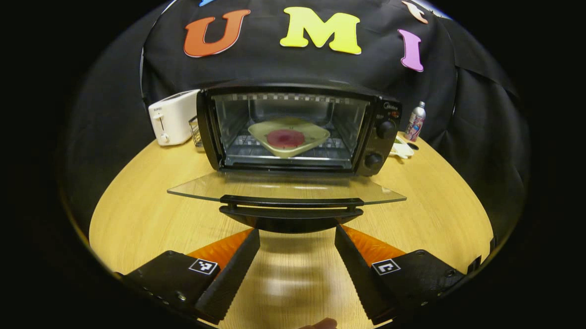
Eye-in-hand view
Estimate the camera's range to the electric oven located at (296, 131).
32 centimetres
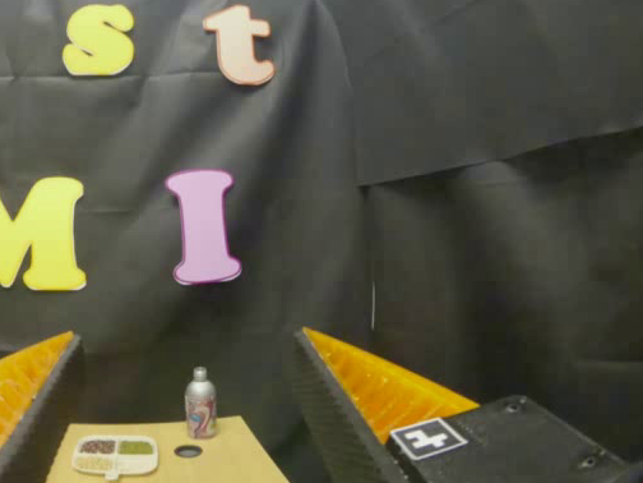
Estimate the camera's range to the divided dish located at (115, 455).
64 centimetres
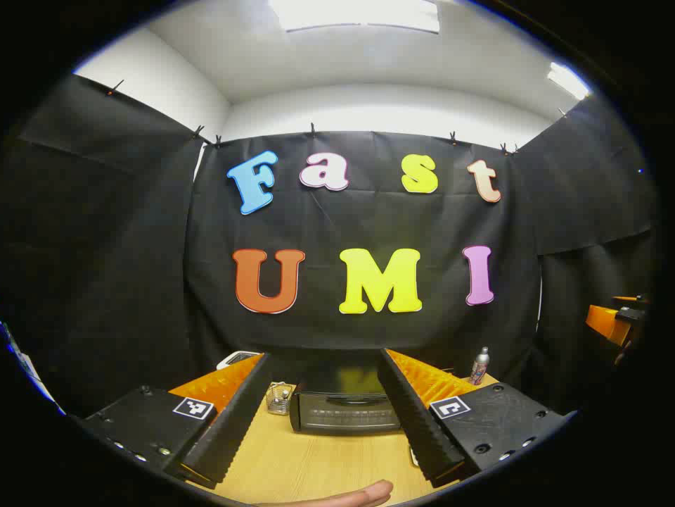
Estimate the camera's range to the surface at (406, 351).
76 centimetres
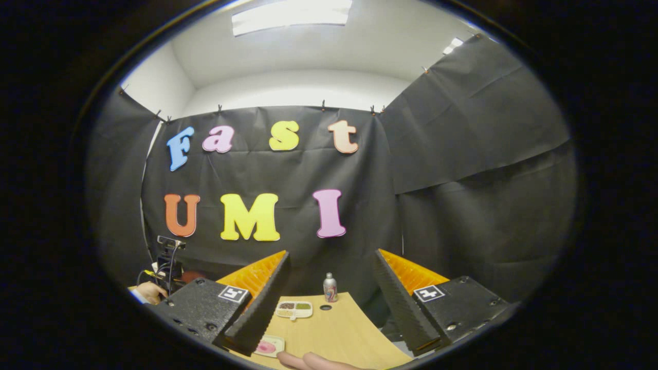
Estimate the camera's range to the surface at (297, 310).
54 centimetres
